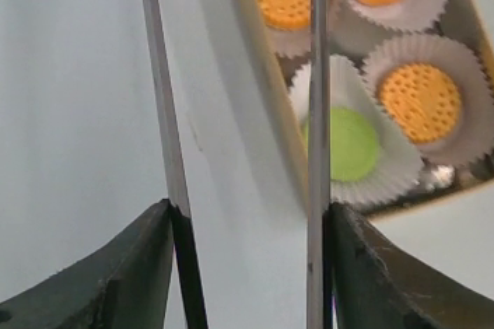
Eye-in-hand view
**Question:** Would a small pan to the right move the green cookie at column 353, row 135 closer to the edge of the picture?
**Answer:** no

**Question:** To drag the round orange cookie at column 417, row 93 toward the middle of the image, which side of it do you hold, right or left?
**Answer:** left

